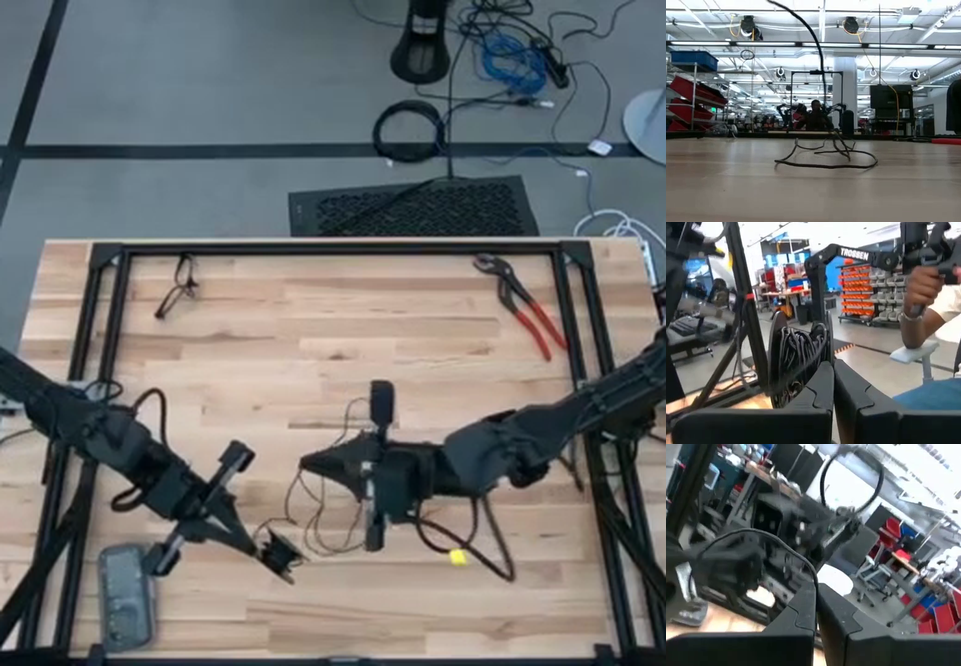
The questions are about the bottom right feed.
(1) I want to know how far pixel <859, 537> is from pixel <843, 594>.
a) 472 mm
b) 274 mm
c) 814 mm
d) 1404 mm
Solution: d)
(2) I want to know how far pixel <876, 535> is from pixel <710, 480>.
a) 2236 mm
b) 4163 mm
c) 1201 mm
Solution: a)
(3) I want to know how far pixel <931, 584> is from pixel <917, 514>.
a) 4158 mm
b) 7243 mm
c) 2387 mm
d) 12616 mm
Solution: c)
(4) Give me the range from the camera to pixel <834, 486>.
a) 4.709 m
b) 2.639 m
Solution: a)
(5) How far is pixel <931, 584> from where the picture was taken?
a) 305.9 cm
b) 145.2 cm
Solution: a)
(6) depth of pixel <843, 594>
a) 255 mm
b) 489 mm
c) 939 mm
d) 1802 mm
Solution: d)
